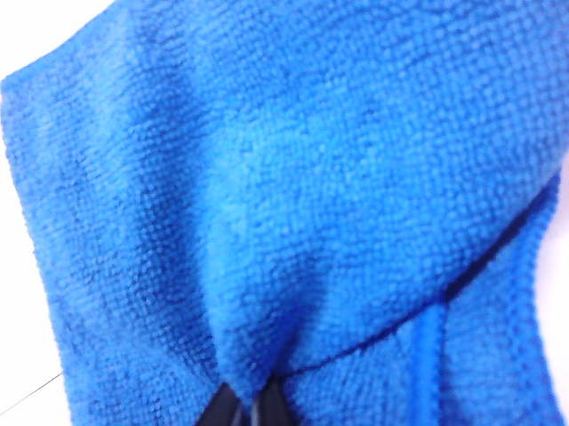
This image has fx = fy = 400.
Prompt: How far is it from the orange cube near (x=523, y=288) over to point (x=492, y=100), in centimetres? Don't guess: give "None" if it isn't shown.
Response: None

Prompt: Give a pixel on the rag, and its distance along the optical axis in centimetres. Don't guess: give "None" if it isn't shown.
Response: (x=294, y=203), 8.8 cm

